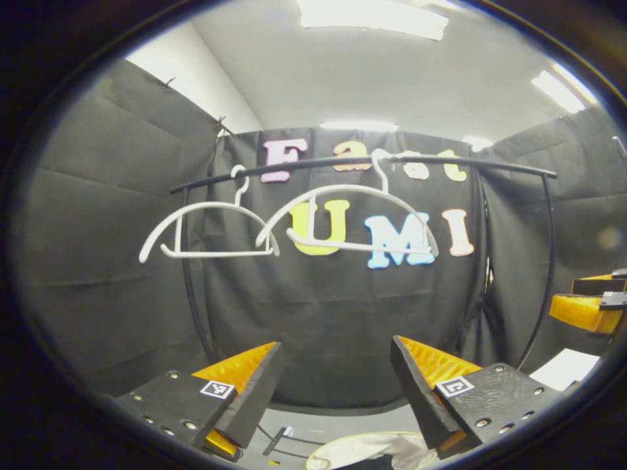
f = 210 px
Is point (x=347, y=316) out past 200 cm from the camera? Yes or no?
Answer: No
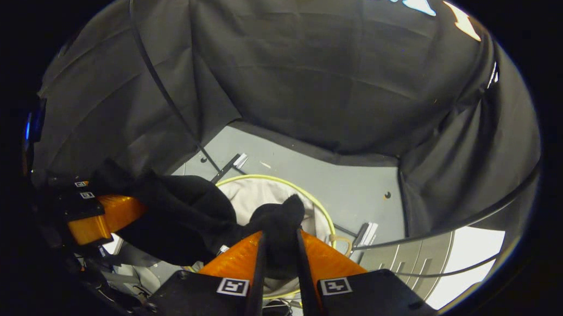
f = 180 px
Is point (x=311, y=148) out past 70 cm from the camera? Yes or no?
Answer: Yes
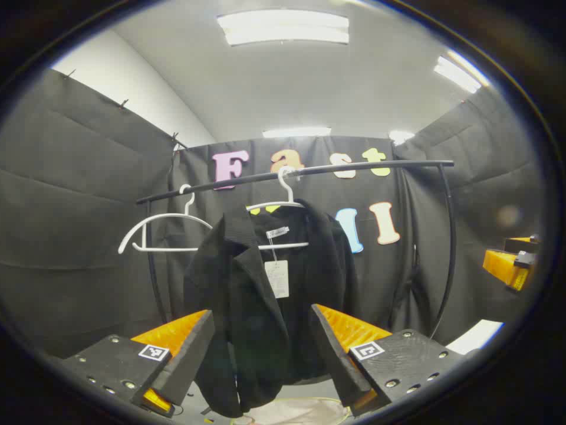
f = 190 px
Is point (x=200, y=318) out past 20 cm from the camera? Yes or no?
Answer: No
